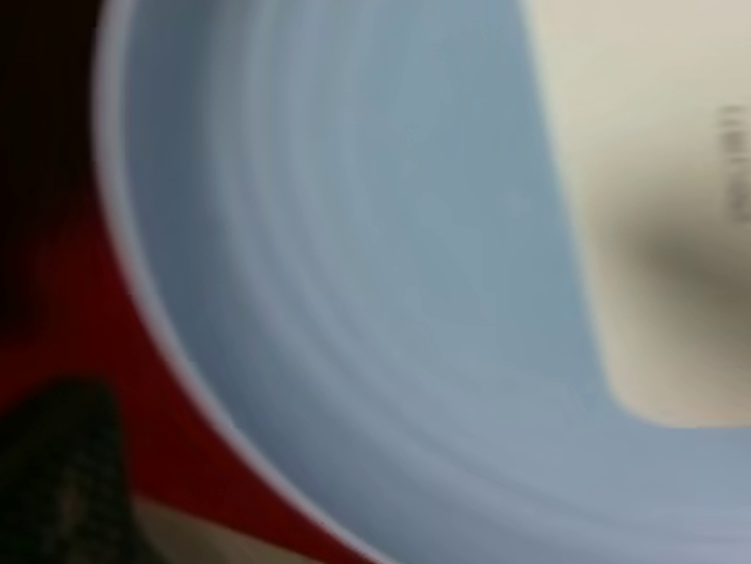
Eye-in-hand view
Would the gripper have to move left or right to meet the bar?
right
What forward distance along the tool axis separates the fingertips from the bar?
94 millimeters
